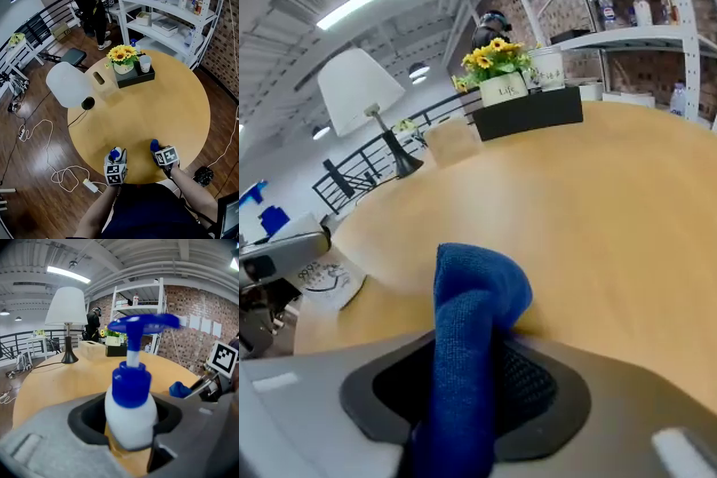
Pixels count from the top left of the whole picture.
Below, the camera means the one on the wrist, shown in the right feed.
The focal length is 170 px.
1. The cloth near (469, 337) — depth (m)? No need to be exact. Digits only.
0.08
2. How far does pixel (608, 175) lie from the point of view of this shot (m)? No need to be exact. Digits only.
0.17
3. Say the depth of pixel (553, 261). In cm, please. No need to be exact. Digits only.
13
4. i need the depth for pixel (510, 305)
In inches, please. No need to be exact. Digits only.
4
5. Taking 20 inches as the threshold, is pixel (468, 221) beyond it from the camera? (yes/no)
No
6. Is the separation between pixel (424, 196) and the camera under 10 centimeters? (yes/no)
No
